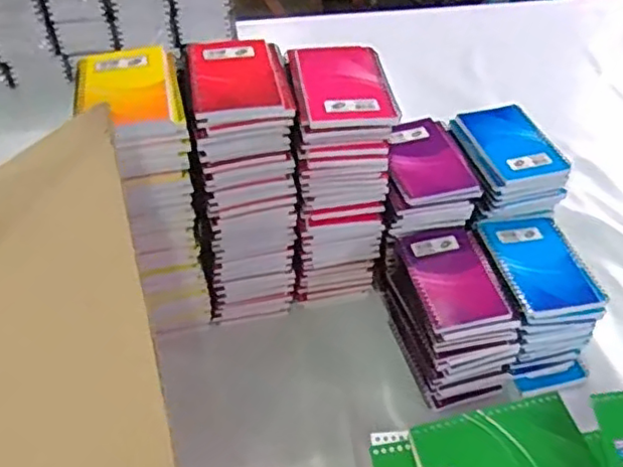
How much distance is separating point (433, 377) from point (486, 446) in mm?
180

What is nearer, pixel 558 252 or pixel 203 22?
pixel 558 252

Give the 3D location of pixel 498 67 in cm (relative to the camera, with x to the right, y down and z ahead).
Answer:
(35.1, -31.0, 118.9)

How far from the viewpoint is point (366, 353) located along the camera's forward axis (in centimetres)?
74.9

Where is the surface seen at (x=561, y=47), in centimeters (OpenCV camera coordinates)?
(49.7, -37.0, 125.7)

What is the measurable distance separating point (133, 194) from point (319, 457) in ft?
1.05

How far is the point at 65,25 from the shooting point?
1130mm

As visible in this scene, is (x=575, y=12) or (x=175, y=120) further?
(x=575, y=12)

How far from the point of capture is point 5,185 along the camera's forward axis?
1.492 ft

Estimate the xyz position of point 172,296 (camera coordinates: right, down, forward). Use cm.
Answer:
(-15.0, 6.8, 70.3)

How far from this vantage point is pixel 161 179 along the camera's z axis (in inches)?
24.18

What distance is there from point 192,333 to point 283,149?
263 mm

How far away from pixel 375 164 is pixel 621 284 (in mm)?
415

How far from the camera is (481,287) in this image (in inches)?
26.24

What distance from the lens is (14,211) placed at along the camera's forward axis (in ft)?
1.42

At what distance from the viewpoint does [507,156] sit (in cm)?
72.9

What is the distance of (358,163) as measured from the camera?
0.65m

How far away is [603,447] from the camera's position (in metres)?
0.50

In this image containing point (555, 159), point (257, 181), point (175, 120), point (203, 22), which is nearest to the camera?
point (175, 120)

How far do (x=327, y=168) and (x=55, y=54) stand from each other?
0.73 meters

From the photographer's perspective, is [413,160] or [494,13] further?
[494,13]

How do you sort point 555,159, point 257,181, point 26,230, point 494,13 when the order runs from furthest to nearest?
1. point 494,13
2. point 555,159
3. point 257,181
4. point 26,230

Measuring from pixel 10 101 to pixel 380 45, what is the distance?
0.69 meters
